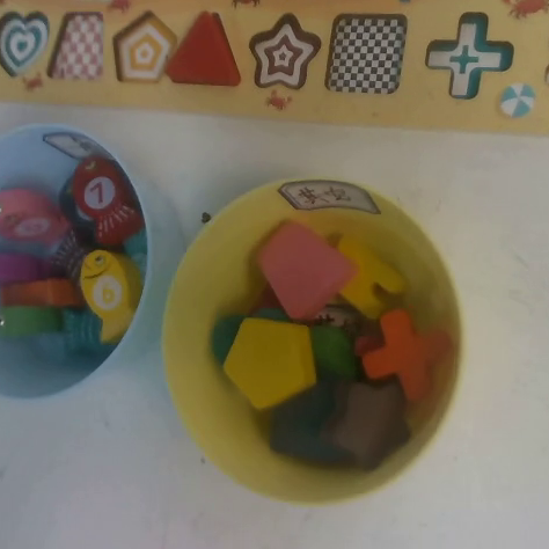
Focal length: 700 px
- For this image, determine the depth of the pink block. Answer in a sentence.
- The distance between the lens and the pink block is 286 mm.
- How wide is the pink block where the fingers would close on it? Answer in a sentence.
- To fit around the pink block, the fingers should spread 37 mm.
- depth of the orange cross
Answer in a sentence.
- The camera depth at the orange cross is 270 mm.
